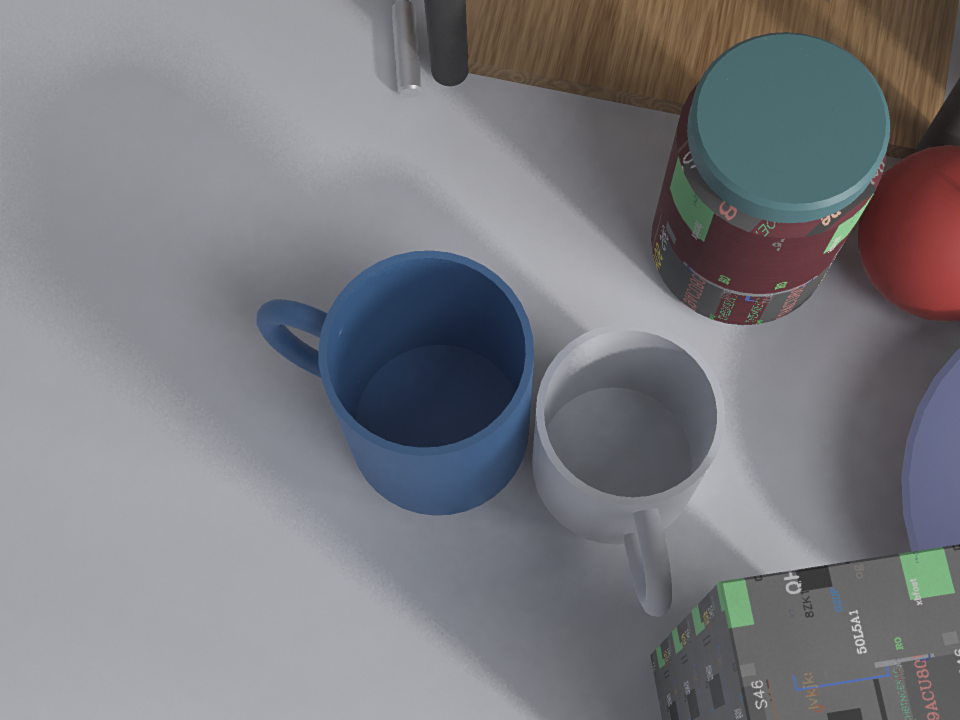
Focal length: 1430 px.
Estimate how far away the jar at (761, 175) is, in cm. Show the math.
Real size ≈ 7.6 cm
Edges: (677, 125), (851, 229)
Apparent size = √((851 − 677)² + (229 − 125)²) = 203 px
Distance from the camera = focal length × real size / apparent size = 1430 × 7.6 / 203 = 53.5 cm
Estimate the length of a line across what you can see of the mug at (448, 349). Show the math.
Real size ≈ 7.9 cm
Edges: (341, 426), (518, 299)
Apparent size = √((518 − 341)² + (426 − 299)²) = 218 px
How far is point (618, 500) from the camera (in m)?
0.525
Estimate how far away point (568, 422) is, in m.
0.614
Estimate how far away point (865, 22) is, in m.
0.662
